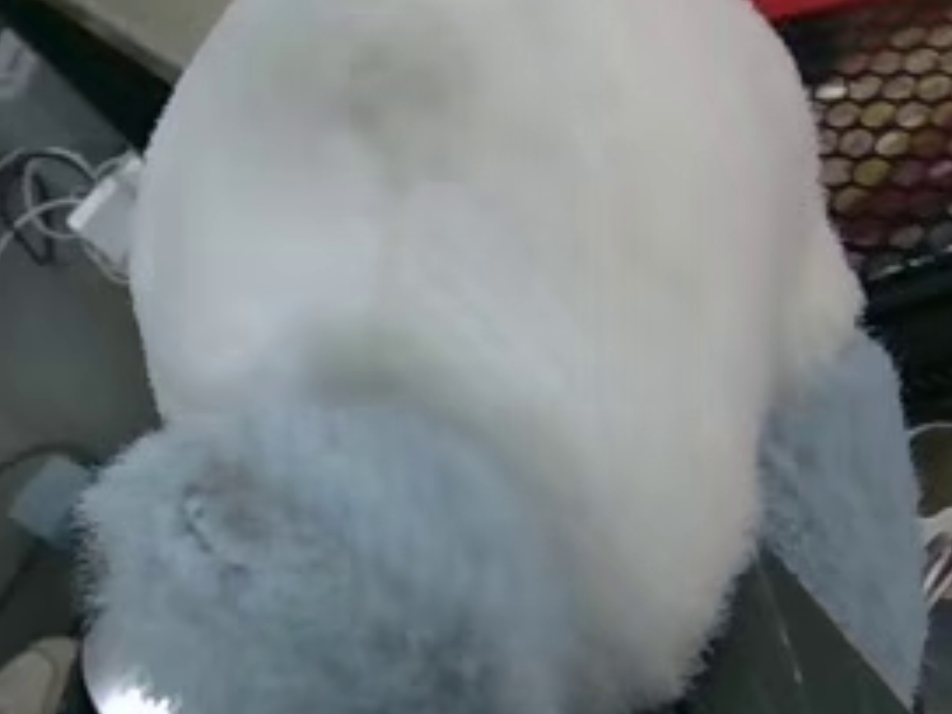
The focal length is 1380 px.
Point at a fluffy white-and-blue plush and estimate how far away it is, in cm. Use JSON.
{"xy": [474, 313], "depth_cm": 6.6}
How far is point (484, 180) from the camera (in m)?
0.069
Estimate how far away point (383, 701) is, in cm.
6.1
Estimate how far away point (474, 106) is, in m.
0.070
